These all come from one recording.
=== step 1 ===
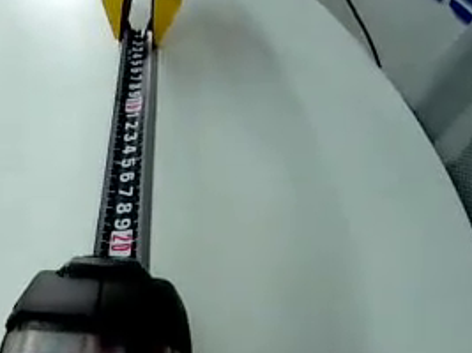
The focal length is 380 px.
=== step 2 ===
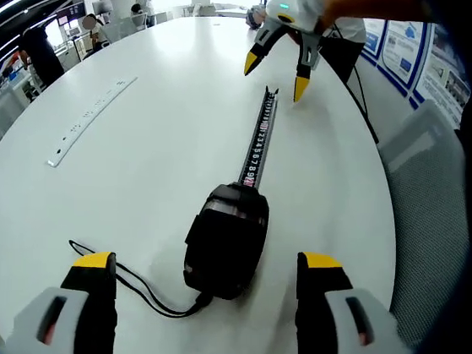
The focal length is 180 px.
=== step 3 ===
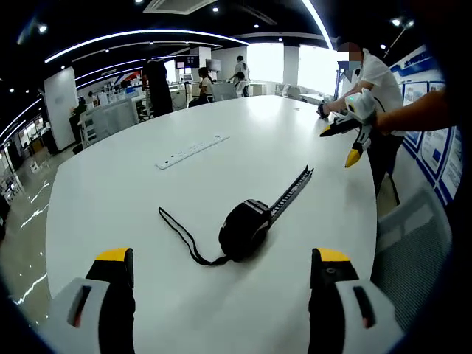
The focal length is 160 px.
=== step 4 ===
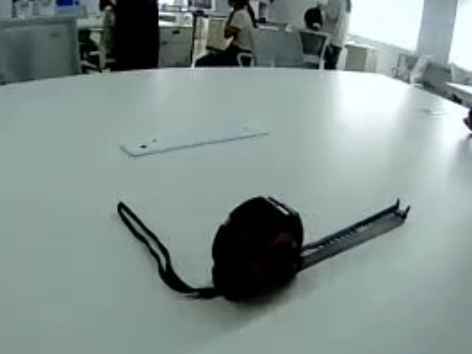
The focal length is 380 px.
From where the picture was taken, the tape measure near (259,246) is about 31.0 cm away.
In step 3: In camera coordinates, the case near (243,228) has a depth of 19.1 cm.
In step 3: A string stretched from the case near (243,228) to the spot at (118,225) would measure 26.0 cm.
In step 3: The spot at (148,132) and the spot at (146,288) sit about 69.9 cm from each other.
